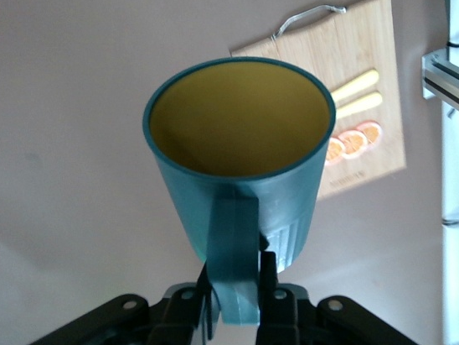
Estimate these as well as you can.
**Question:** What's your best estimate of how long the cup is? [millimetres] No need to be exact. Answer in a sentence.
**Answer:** A ruler laid along the cup would read about 105 mm.

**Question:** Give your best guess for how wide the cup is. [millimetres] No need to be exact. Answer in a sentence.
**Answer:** The span of the cup from edge to edge is 68 mm.

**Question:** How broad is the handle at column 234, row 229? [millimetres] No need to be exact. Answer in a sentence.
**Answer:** The real-world width of the handle at column 234, row 229 is close to 17 mm.

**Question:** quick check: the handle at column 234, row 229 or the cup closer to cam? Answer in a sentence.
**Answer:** Comparing the handle at column 234, row 229 and the cup, the smaller distance from the camera belongs to the handle.

